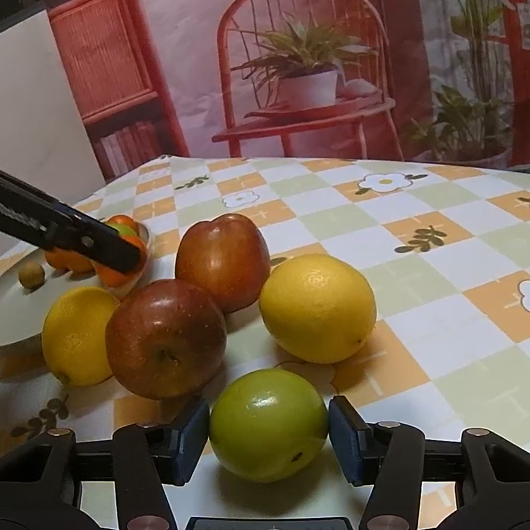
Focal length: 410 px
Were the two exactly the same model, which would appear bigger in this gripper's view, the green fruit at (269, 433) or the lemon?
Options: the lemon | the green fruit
the green fruit
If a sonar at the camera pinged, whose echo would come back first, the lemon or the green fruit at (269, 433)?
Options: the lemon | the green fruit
the green fruit
